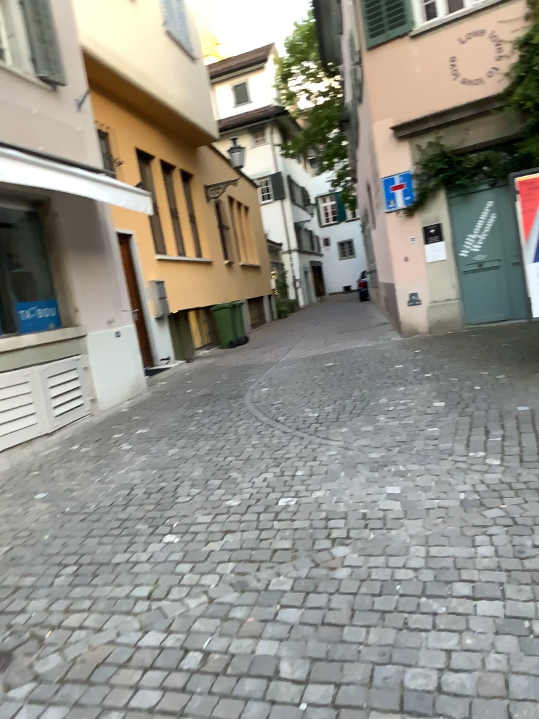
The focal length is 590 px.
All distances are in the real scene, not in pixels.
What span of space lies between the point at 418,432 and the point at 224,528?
1.96 m

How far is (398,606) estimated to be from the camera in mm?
2396

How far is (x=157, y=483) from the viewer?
4.27 metres

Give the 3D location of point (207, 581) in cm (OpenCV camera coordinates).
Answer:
(-28, 108, 280)

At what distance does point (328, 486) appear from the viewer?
3814 mm

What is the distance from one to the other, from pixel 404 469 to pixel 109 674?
233 cm

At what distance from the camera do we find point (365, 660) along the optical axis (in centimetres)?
210

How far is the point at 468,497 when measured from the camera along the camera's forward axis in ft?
11.0

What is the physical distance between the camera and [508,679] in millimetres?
1917

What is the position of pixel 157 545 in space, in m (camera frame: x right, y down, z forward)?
(-0.61, 1.06, 3.26)

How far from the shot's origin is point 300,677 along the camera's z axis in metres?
2.06

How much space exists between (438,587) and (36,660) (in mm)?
1662

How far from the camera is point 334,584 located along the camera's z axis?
263 centimetres

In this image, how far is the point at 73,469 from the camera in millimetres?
4824

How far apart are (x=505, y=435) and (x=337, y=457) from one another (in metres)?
1.22

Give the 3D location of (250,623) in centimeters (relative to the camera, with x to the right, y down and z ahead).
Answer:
(-7, 110, 241)
